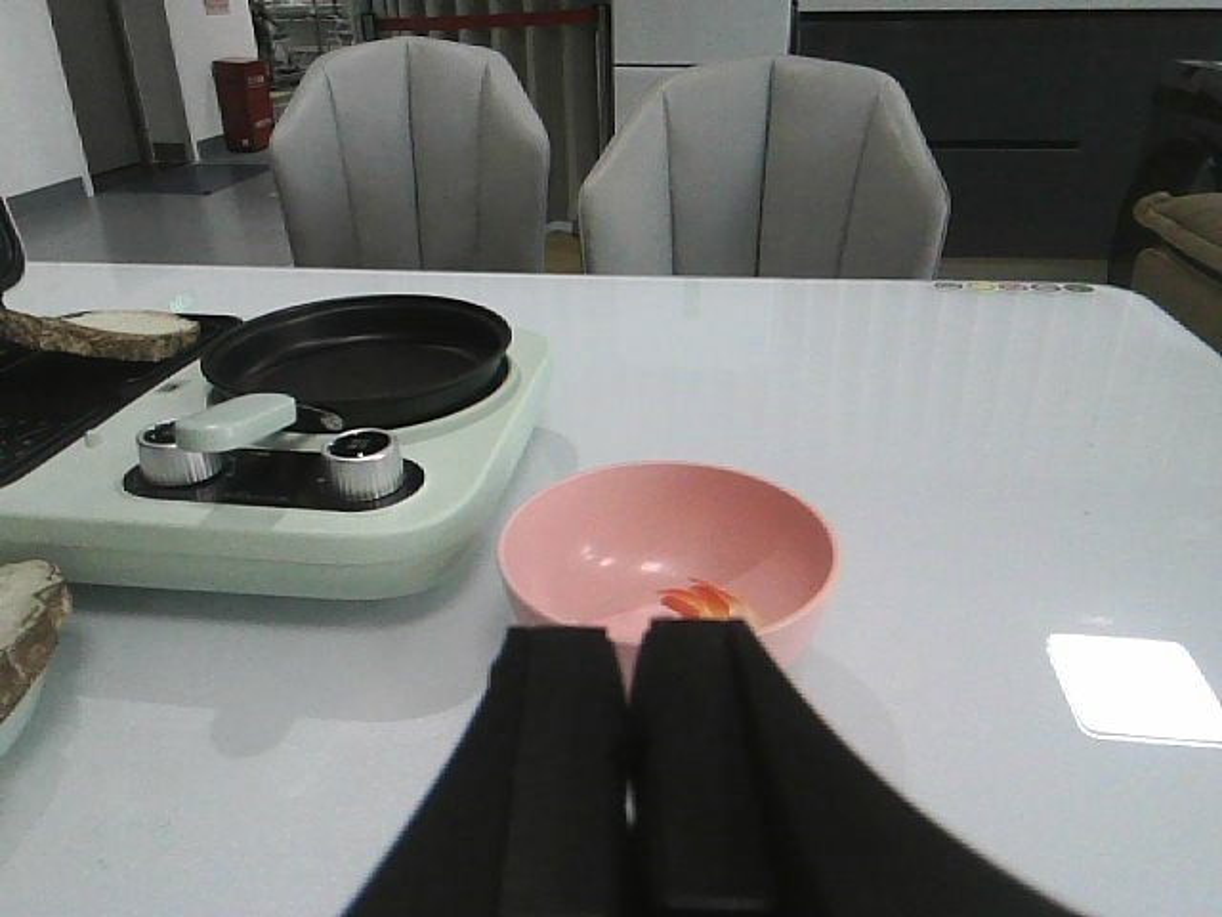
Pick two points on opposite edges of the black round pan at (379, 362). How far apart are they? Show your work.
True size ≈ 15.8 cm
Edge pixels: (203, 370), (504, 355)
Size in pixels = sqrt((504 - 203)^2 + (370 - 355)^2) = 301 px
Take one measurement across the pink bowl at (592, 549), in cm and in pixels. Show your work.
True size ≈ 12.7 cm
Edge pixels: (504, 576), (837, 556)
Size in pixels = sqrt((837 - 504)^2 + (576 - 556)^2) = 334 px
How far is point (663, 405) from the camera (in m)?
0.631
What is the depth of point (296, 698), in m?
0.375
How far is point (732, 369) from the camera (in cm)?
68.6
